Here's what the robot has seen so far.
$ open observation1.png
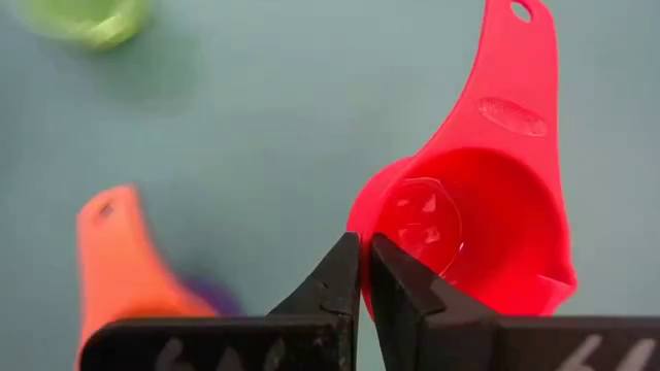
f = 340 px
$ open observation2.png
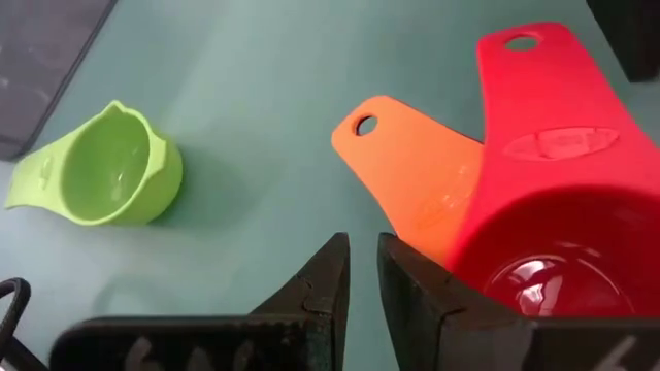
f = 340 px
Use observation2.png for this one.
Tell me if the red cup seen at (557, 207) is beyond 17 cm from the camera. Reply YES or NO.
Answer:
NO.
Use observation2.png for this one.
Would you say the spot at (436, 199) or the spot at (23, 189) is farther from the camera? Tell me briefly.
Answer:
Farther: the spot at (23, 189)
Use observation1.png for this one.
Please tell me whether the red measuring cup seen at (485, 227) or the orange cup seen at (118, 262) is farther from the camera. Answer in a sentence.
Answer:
The orange cup is the farther one.
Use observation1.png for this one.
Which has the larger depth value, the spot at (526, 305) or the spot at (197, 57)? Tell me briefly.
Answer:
The spot at (197, 57), by depth.
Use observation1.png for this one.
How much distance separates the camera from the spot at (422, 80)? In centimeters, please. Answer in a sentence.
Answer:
Its depth is about 23.9 cm.
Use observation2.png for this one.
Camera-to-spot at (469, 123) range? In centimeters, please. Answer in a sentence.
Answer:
I'd estimate 16.0 cm.
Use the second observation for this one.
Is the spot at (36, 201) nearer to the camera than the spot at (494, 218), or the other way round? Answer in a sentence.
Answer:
The spot at (494, 218) is nearer the lens.
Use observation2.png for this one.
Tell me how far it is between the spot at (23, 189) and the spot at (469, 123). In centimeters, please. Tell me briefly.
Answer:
About 25.4 cm, straight-line.
